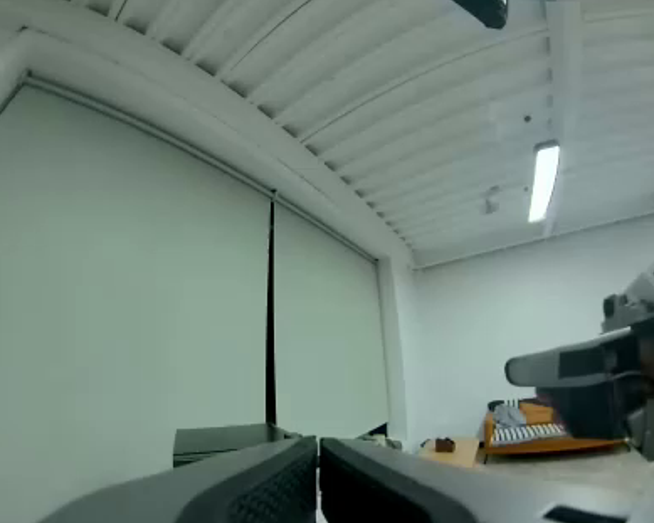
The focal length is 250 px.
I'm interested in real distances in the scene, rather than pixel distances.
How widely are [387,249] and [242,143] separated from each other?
2.149 metres

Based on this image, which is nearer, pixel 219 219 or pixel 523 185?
pixel 219 219

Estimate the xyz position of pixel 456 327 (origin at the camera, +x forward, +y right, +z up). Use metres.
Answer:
(3.446, 1.928, -0.911)

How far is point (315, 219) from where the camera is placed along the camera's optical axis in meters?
2.359

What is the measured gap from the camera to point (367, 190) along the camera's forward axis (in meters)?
2.590

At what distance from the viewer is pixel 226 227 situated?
5.055 feet

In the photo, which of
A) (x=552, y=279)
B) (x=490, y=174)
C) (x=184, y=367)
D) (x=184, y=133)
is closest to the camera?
(x=184, y=367)

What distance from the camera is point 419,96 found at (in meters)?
1.625

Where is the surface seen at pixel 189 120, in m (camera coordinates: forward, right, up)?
(1.297, -0.762, 0.836)

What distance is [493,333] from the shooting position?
3125 millimetres

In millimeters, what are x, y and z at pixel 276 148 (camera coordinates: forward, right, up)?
(1795, -353, 820)

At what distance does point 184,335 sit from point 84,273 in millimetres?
539

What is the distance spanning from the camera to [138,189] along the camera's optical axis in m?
1.128

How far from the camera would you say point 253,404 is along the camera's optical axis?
1.282 m

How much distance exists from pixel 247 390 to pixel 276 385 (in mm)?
209

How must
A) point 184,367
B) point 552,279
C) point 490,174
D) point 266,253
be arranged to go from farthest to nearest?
point 552,279 → point 490,174 → point 266,253 → point 184,367

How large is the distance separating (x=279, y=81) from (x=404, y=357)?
2859mm

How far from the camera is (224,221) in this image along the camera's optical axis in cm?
154.7

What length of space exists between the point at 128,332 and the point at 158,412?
389 mm

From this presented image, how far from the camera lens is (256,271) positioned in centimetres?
164.4

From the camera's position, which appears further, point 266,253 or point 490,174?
point 490,174

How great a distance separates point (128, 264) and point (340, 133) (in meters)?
1.685
